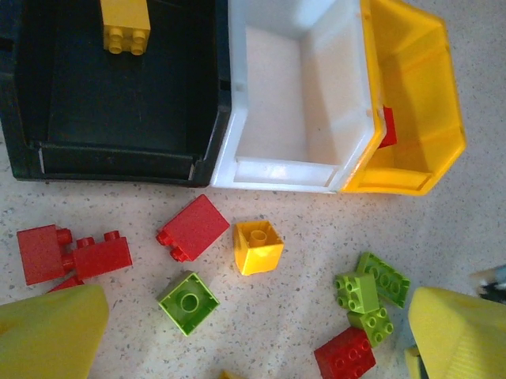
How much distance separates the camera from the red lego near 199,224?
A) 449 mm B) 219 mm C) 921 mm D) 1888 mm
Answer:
B
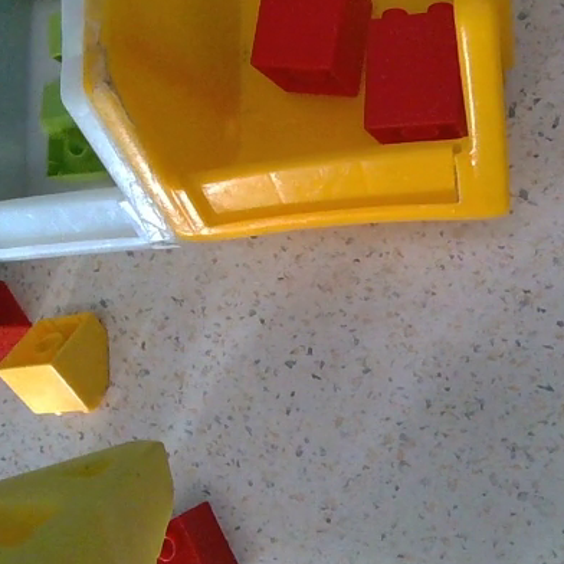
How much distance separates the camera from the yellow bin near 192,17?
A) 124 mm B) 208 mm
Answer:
B
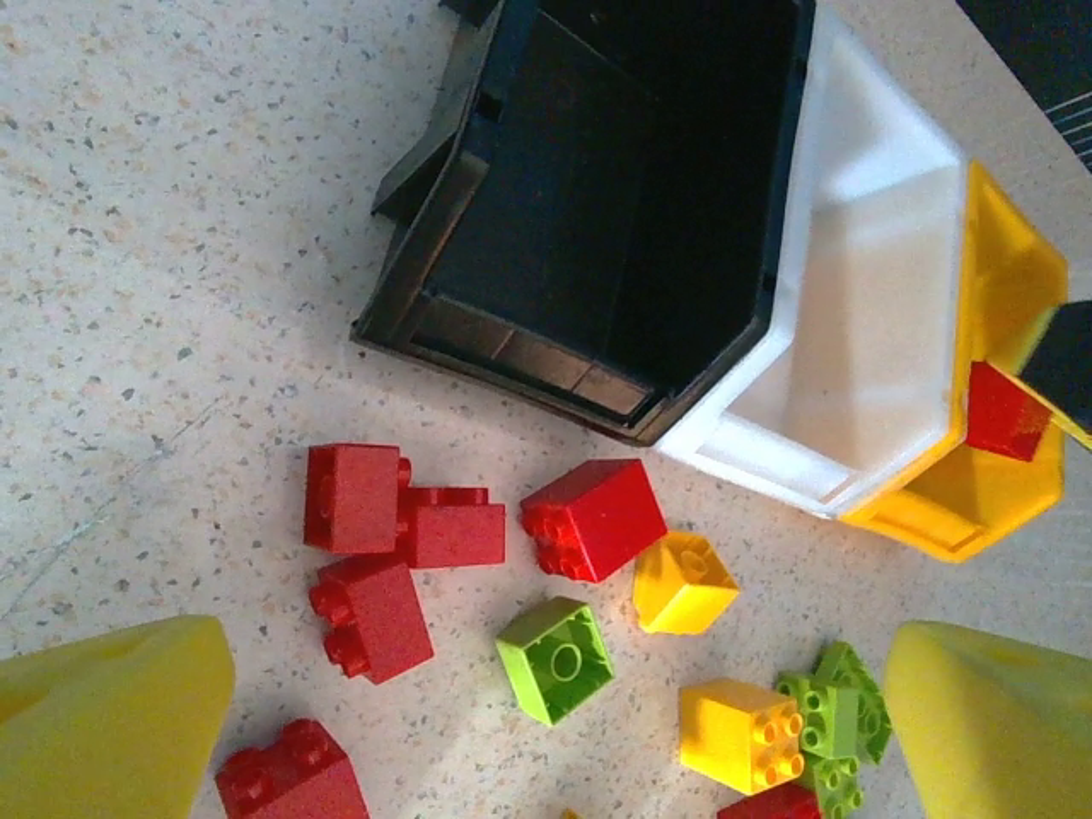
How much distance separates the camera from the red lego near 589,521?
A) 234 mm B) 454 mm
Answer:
A
